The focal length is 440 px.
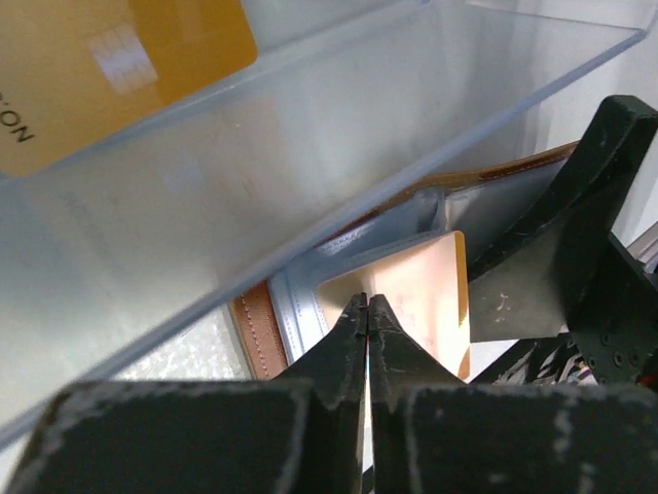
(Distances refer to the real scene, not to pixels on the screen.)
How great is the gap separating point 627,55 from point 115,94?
256mm

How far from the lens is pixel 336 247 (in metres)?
0.146

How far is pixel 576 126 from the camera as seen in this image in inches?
8.73

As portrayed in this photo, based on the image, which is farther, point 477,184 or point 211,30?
point 477,184

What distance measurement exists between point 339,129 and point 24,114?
0.075 m

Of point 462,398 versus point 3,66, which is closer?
point 462,398

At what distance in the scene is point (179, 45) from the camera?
0.290 ft

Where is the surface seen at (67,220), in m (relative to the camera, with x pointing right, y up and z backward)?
(-0.054, 0.005, -0.097)

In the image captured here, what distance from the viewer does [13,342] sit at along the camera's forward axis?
0.101 metres

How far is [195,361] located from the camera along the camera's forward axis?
135mm

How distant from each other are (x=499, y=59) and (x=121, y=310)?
0.492 feet

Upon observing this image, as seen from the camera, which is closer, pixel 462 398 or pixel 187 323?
pixel 462 398

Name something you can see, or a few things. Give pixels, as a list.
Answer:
- clear plastic box [273,154]

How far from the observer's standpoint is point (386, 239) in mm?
156

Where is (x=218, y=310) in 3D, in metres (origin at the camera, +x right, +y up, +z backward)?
(-0.031, -0.018, -0.131)

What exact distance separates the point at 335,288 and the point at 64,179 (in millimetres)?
82

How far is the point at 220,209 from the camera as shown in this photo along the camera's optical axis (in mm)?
117

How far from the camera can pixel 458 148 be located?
16.3cm
